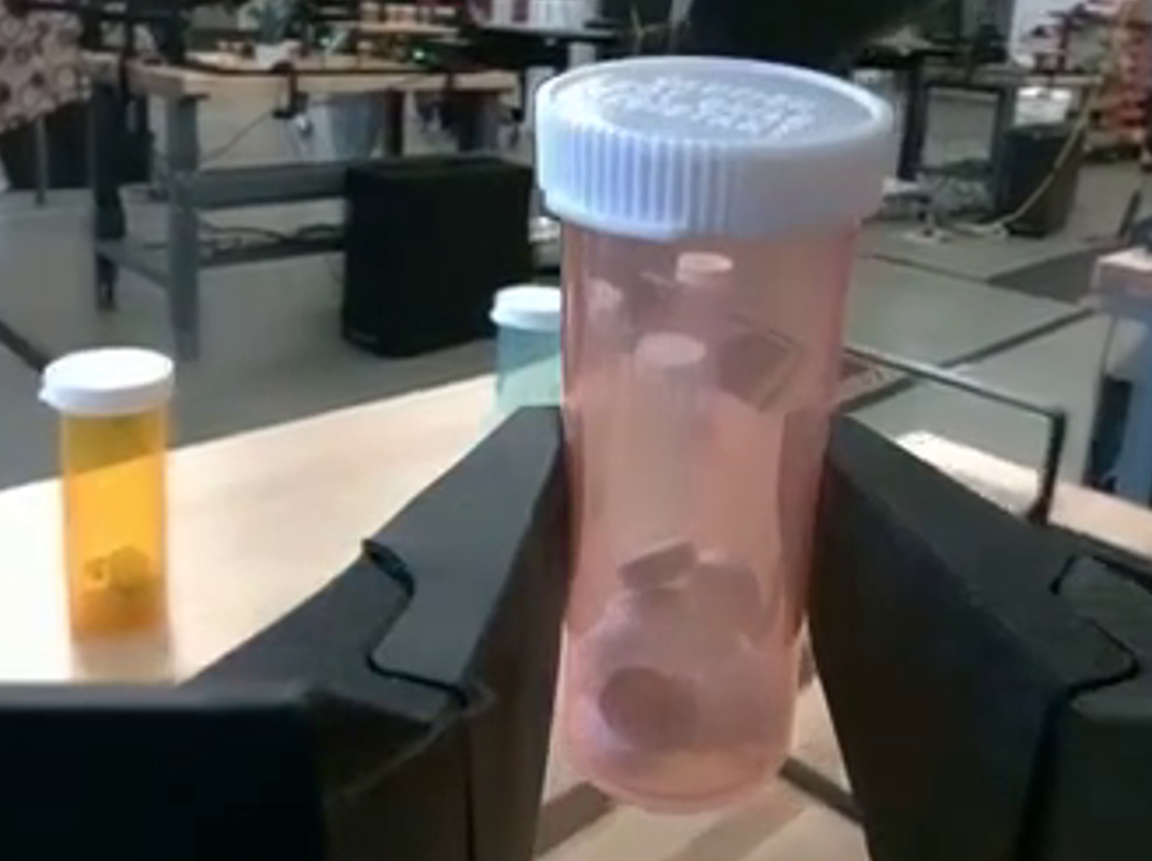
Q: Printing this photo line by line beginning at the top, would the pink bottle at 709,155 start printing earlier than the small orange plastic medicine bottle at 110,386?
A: yes
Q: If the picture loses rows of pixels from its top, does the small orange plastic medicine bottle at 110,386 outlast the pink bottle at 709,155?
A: yes
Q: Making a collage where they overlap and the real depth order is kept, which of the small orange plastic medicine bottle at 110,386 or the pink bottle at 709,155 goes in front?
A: the pink bottle
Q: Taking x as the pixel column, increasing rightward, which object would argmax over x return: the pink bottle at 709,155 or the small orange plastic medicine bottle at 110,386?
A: the pink bottle
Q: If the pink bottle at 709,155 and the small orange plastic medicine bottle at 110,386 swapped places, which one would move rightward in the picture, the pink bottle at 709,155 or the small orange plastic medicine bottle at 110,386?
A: the small orange plastic medicine bottle
